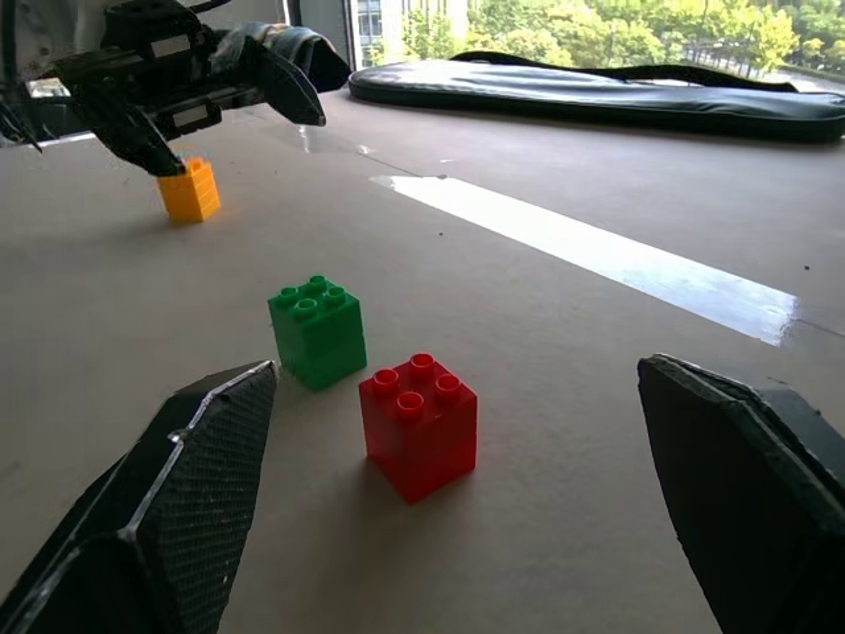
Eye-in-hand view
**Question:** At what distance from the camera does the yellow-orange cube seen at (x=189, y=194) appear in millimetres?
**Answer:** Seen from the camera, the yellow-orange cube seen at (x=189, y=194) lies at a depth of 390 mm.

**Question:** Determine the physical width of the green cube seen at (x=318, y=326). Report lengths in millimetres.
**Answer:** A grasp on the green cube seen at (x=318, y=326) requires a jaw opening of about 41 mm.

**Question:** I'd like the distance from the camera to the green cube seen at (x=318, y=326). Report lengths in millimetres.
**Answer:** In this image, the depth of the green cube seen at (x=318, y=326) is roughly 224 mm.

